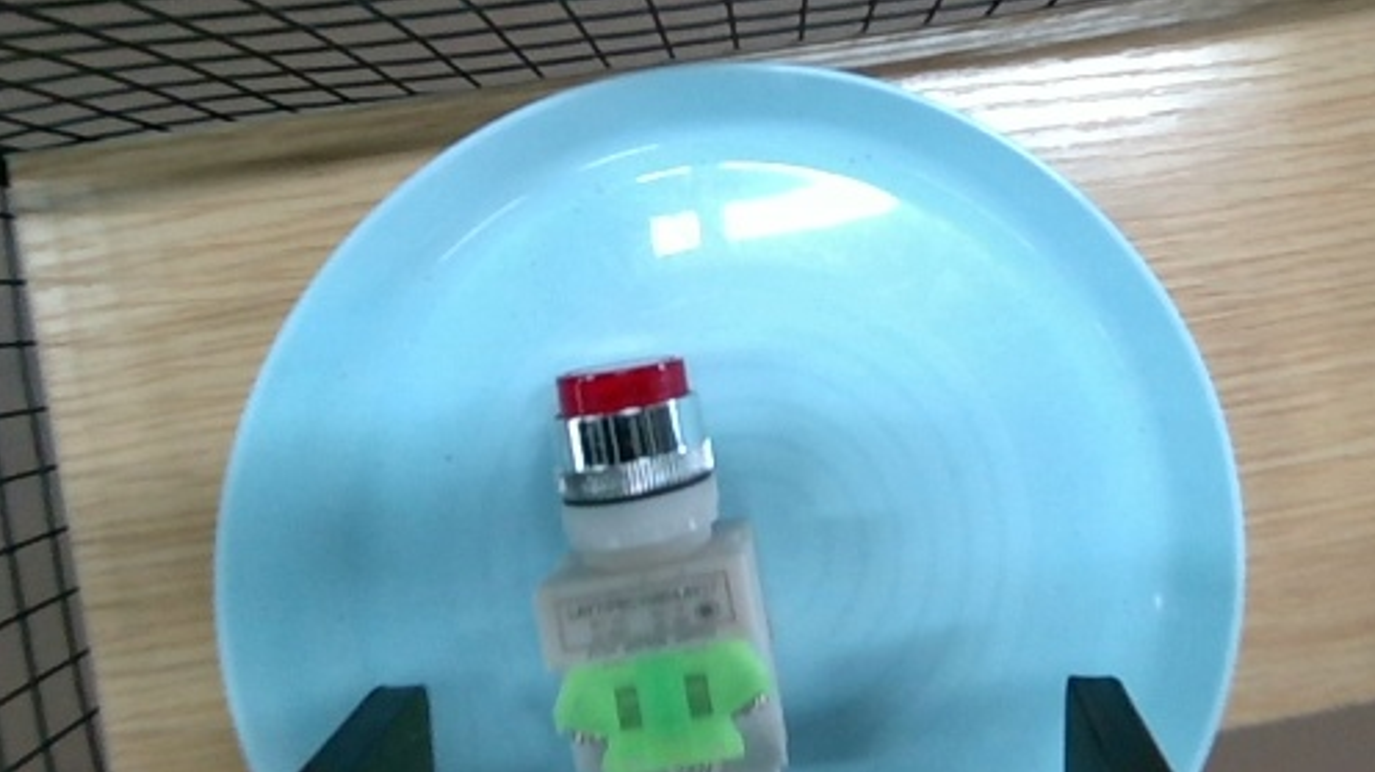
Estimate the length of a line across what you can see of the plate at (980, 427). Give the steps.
True size: about 19.5 cm
Opposite edges: (222, 507), (1240, 507)
Size in pixels = 1240 - 222 = 1018 px
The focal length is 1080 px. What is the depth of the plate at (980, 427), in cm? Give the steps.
Depth = focal length * true size / size in pixels = 1080 * 19.5 / 1018 = 20.7 cm
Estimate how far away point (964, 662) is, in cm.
22.0
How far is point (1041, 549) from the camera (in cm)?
22.1
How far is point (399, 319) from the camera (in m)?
0.204
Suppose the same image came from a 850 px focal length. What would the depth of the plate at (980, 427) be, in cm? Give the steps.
Depth = focal length * true size / size in pixels = 850 * 19.5 / 1018 = 16.3 cm
